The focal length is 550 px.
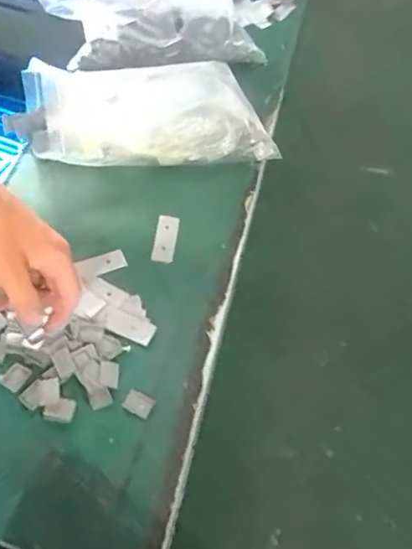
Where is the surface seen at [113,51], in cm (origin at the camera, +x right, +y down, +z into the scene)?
(-12.6, -30.3, 74.0)

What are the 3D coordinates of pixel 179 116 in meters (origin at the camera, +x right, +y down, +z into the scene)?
(-0.032, -0.189, 0.658)

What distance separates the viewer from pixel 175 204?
629 mm

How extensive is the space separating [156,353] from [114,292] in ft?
0.253

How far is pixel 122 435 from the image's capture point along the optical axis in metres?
0.473

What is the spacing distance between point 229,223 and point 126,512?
32.4cm

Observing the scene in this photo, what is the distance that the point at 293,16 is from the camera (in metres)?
0.903

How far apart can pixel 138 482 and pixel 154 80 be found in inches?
18.63

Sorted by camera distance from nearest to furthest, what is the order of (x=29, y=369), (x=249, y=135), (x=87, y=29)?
(x=29, y=369) < (x=249, y=135) < (x=87, y=29)

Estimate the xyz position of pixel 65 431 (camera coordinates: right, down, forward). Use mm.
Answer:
(-119, 133, 468)

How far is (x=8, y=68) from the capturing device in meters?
0.931

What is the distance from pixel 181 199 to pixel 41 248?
9.42 inches

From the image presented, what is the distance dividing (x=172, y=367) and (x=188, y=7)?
0.582m

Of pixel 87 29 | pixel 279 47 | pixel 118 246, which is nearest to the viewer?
pixel 118 246

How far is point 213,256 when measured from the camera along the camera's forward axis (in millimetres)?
598

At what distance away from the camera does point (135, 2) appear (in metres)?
0.685

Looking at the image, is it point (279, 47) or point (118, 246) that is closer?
point (118, 246)

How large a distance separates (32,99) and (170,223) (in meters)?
0.233

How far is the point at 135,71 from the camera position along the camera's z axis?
689 millimetres

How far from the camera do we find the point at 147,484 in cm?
45.1

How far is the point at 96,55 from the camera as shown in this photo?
737mm

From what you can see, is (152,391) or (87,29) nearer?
(152,391)

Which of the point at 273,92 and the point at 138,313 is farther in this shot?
the point at 273,92
